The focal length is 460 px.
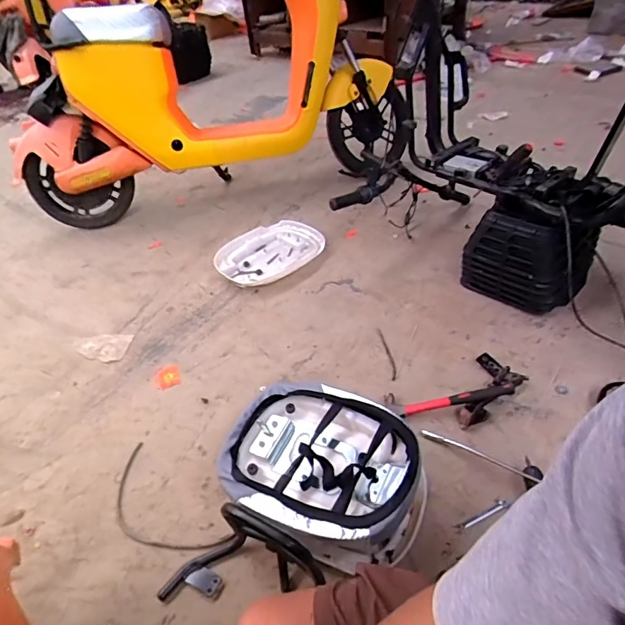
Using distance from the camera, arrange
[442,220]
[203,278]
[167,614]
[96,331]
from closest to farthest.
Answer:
[167,614], [96,331], [203,278], [442,220]

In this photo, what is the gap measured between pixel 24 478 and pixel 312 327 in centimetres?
74.8

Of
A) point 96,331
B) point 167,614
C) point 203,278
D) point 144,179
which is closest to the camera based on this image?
point 167,614

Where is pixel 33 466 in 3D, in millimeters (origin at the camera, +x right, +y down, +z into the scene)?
(-620, 342, 1025)

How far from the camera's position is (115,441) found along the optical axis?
104.9 cm

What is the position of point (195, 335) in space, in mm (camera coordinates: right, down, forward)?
(-325, 64, 1279)

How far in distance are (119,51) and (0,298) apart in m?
0.868

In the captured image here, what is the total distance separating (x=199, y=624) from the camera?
774 millimetres

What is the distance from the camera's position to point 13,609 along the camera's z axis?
1.893ft

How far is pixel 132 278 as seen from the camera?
150.7cm

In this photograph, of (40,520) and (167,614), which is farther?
(40,520)

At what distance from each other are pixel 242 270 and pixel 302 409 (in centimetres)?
65.8

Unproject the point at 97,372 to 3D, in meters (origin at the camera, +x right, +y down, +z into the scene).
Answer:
(-0.564, 0.157, 1.211)

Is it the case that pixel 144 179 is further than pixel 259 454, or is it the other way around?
pixel 144 179

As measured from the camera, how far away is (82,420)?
110.4 cm

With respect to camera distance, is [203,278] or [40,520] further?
[203,278]

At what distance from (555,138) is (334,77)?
1.100 meters

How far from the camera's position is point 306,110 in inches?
62.16

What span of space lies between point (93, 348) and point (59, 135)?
79.5 cm

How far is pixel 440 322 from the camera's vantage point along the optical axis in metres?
1.220

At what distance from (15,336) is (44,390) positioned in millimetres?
289

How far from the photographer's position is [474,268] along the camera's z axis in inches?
49.81

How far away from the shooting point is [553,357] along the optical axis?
1.094 metres
